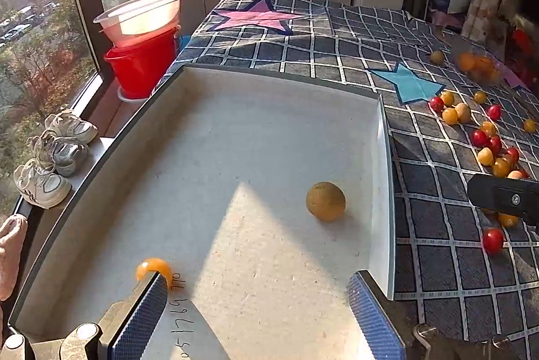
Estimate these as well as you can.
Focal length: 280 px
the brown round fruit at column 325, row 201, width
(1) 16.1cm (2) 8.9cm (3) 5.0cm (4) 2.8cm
4

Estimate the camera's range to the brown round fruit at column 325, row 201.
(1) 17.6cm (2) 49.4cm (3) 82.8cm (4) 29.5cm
1

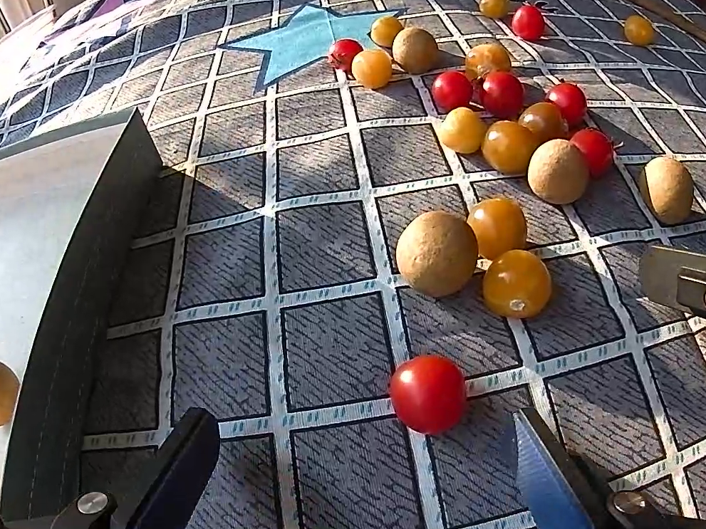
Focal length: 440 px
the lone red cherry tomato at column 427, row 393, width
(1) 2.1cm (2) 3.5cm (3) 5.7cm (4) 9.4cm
1

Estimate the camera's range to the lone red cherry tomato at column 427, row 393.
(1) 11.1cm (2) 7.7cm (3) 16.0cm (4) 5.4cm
1

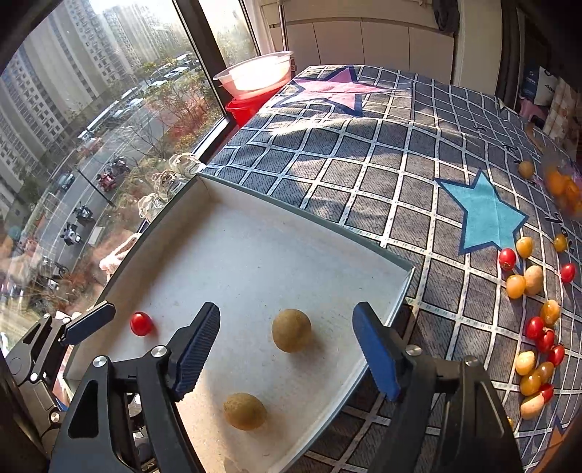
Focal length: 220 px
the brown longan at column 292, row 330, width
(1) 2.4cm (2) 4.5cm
1

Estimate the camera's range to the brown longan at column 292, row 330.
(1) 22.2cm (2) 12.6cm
2

